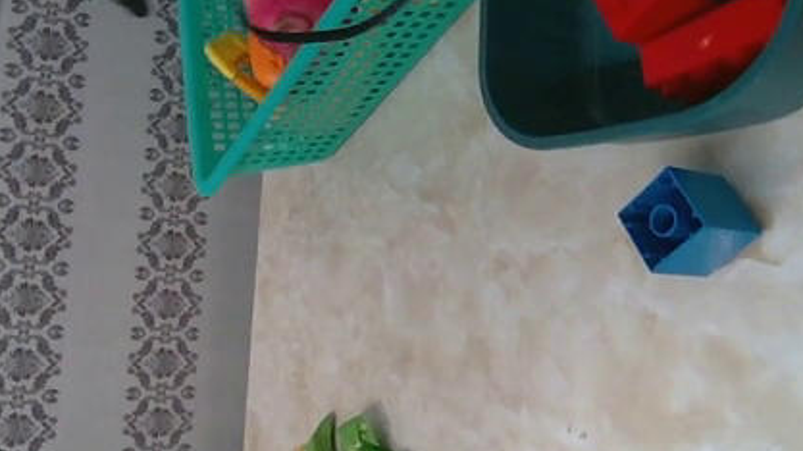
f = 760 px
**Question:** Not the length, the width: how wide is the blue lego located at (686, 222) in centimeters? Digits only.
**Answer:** 4.9

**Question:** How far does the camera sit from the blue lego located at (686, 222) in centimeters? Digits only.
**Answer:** 30.3

